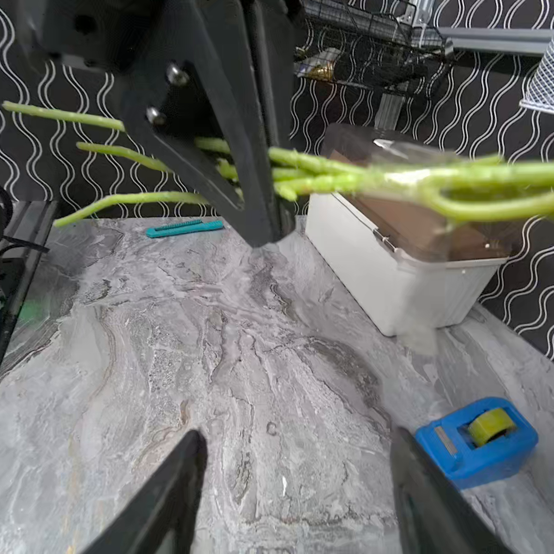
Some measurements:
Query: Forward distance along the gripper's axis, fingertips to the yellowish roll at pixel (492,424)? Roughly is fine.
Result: 15 cm
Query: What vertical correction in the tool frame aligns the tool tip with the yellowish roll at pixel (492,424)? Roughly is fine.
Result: 17 cm down
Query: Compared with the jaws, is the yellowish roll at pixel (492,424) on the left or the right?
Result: right
